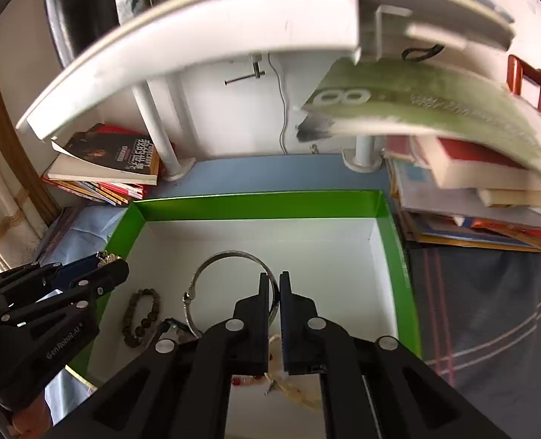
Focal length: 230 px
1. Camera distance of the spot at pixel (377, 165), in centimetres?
33.4 cm from the camera.
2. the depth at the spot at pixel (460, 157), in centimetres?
Its depth is about 11.6 cm.
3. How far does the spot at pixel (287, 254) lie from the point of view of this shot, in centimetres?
The depth is 24.9 cm.
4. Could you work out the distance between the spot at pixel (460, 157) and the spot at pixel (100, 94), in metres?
Approximately 0.230 m.
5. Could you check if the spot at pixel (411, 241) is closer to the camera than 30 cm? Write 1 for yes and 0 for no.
1
